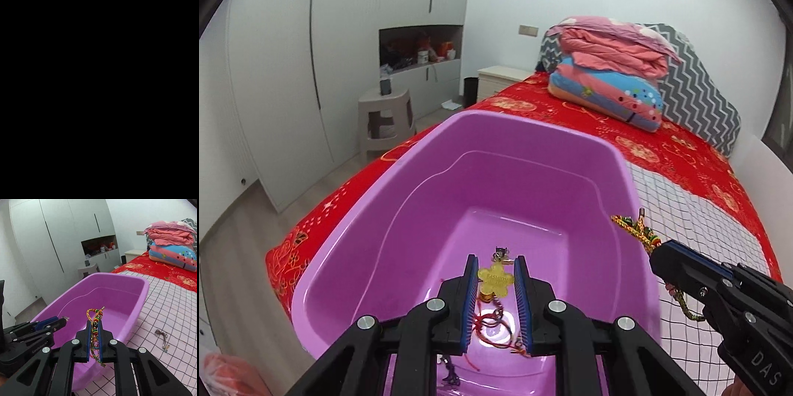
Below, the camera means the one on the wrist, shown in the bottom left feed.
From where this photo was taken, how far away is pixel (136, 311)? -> It's 7.1 inches away.
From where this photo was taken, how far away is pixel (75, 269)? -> It's 62.7 inches away.
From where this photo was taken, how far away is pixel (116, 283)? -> It's 14.1 inches away.
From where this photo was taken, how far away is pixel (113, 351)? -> It's 2.6 inches away.
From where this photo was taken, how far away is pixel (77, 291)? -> It's 13.9 inches away.
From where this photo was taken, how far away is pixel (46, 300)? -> It's 56.3 inches away.
